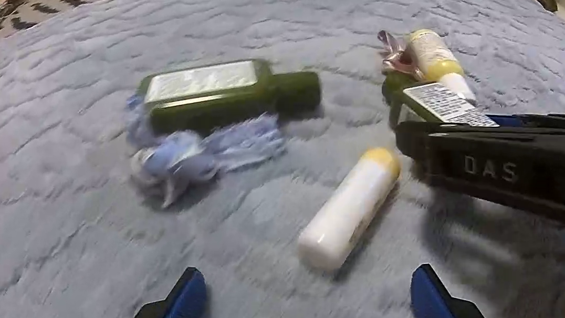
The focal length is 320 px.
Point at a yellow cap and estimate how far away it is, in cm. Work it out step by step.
Position in the image: (378, 154)
Edges: (366, 150), (400, 167)
Apparent span = sqrt((400 - 366)**2 + (167 - 150)**2) = 38 px
Physical span ~ 1.7 cm
Distance from the camera = focal length * physical span / apparent span = 320 * 1.7 / 38 = 14.3 cm
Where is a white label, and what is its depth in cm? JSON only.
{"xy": [230, 75], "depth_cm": 16.5}
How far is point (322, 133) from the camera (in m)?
0.178
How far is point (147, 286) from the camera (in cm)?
11.3
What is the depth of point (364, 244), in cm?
13.3
